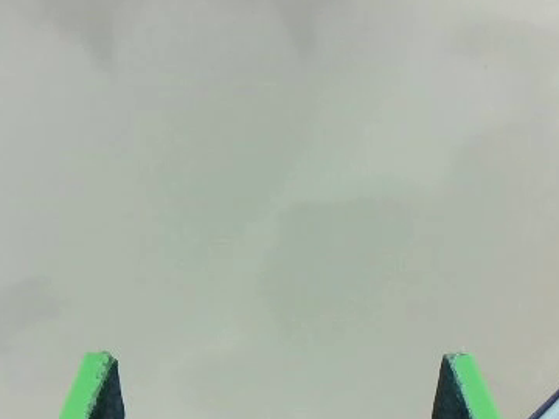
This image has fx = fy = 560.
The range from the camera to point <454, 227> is 29.7 centimetres.
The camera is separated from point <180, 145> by 27.4 centimetres.
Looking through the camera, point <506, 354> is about 31.7 centimetres away.
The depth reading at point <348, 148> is 28.3 centimetres.
